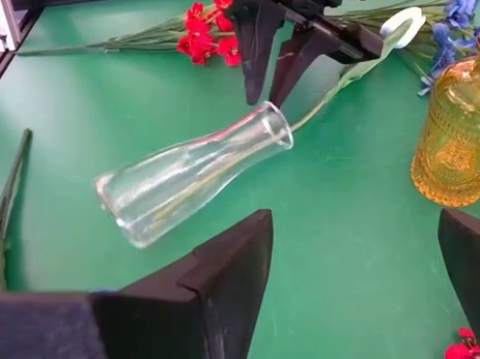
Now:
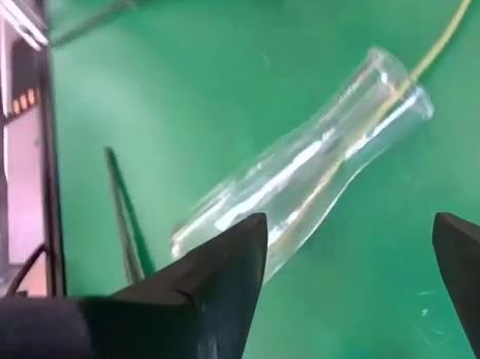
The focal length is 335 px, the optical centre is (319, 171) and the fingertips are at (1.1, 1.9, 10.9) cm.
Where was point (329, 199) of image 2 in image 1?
[219, 184]
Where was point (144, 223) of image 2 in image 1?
[32, 188]
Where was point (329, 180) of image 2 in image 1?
[218, 174]
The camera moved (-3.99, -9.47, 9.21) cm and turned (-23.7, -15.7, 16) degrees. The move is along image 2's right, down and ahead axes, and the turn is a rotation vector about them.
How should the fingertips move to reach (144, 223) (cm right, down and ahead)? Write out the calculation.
Match in image 1: (32, 188)
Lens distortion: small
Corrected for the turn = (32, 188) rotated by (23.7, 15.7, -16) degrees = (155, 112)
Shift in y = 112 - 223 = -111 px
Pixels from centre = 112 - 171 = -59 px
Depth = (focal length × move down - pixels from centre × move ahead) / shift = (335 × (-9.47) - (-59) × 9.21) / (-111) = (-3172.45 - (-543.39)) / (-111) = -2629.06 / (-111) = 23.7 cm
Right of the camera ≈ -12.5 cm
Down from the camera ≈ 3.8 cm
From the fingertips = (right, down, depth) - fingertips = (-12.5, 3.8, 23.7) - (1.1, 1.9, 10.9) = (-13.6, 1.9, 12.8) cm
Between the fingers? no
